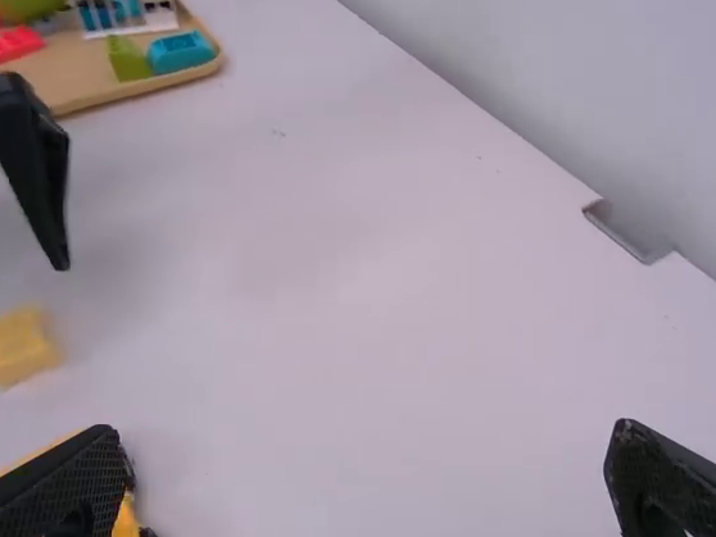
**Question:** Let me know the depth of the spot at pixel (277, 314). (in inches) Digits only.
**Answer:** 12.5

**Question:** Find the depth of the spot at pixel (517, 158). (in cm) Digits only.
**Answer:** 43.0

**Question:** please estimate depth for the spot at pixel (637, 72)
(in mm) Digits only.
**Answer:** 365

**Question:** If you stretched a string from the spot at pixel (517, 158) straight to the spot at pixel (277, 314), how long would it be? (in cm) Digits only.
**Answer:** 25.1

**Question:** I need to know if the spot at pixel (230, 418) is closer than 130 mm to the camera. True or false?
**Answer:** false

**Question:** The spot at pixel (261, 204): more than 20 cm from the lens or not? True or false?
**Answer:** true

